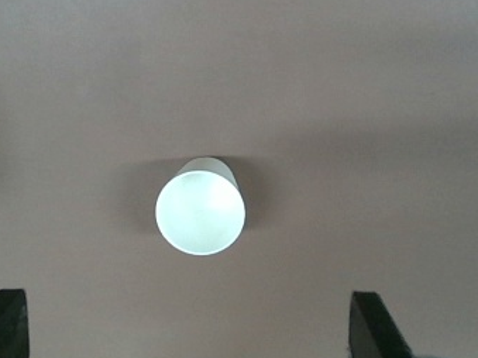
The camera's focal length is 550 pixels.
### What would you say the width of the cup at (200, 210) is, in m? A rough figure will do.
approximately 0.08 metres

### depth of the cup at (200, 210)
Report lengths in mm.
approximately 468 millimetres

